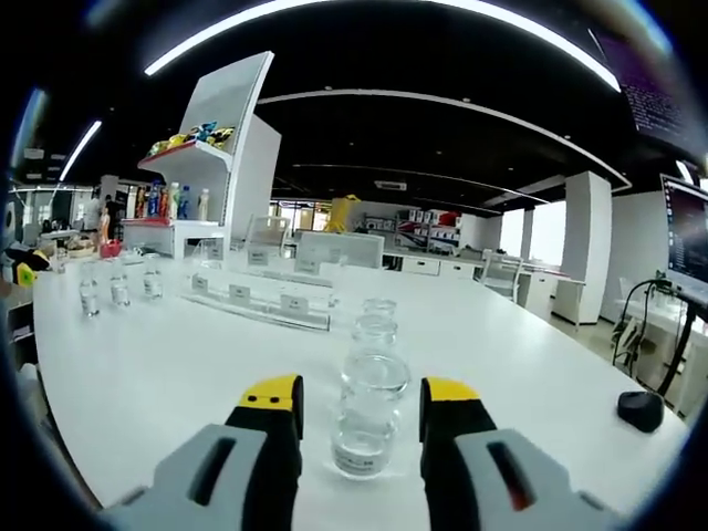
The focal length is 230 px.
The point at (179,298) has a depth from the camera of 15.1 inches.
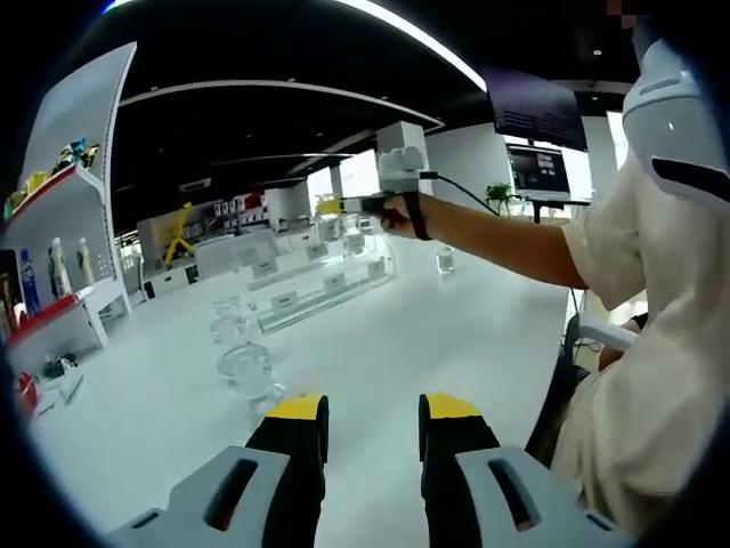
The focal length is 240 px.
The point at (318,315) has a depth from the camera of 16.6 inches.
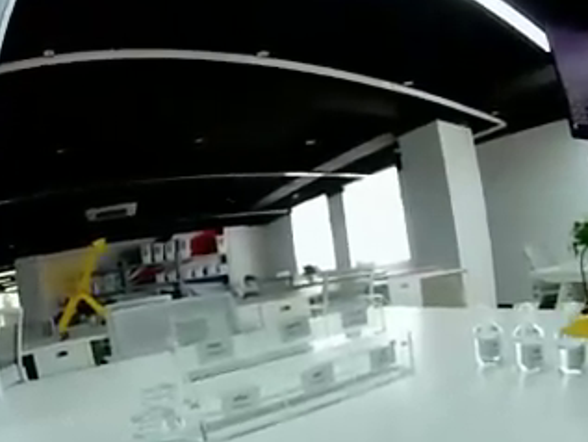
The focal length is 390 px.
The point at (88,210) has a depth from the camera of 211.1 inches.
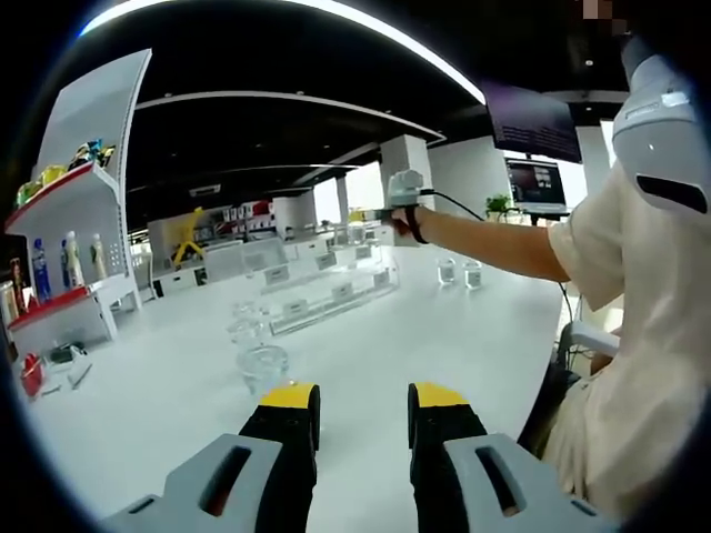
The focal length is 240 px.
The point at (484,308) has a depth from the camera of 15.3 inches.
